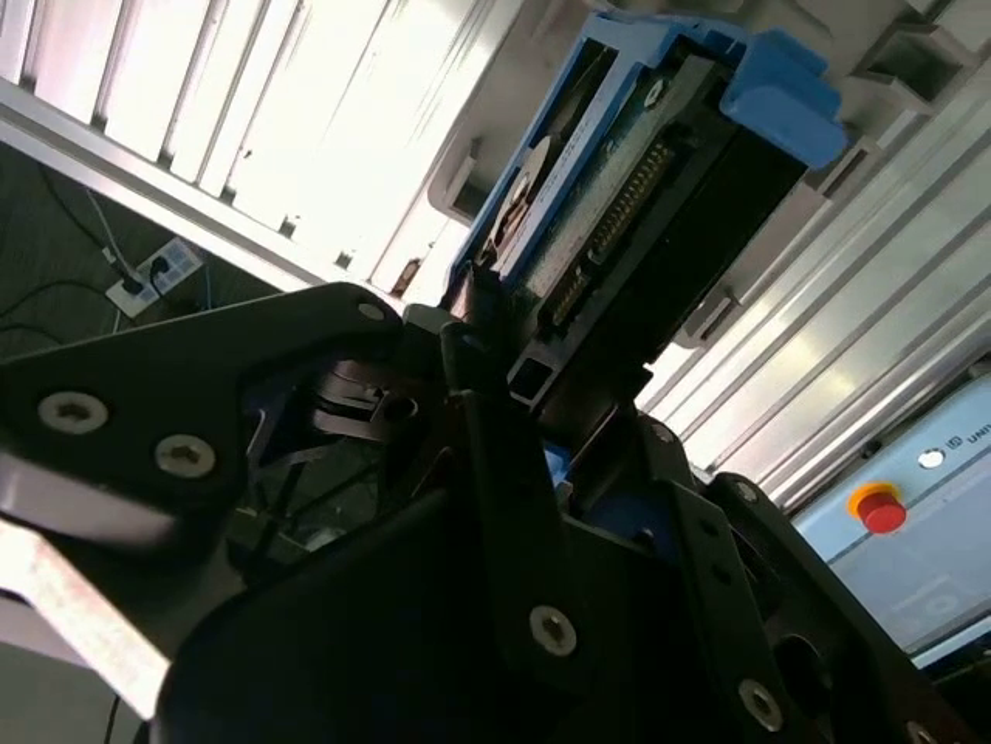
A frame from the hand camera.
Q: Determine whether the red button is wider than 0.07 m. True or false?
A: false
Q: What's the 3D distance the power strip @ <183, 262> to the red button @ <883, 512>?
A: 1.295 m
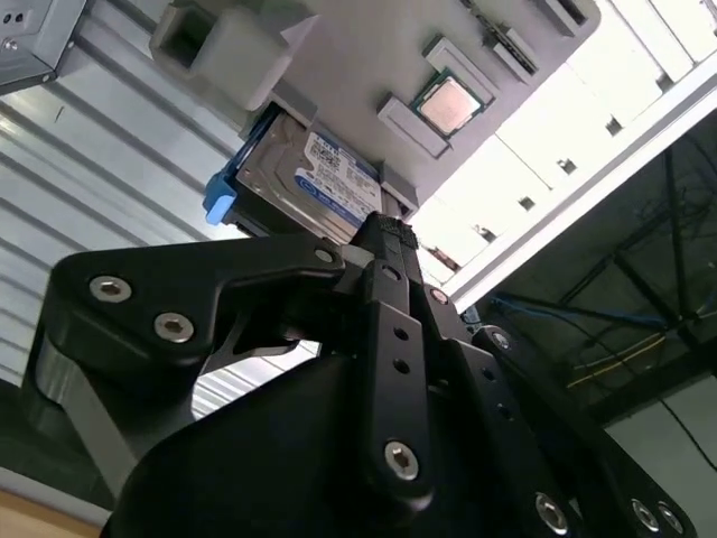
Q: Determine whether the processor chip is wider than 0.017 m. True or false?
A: true
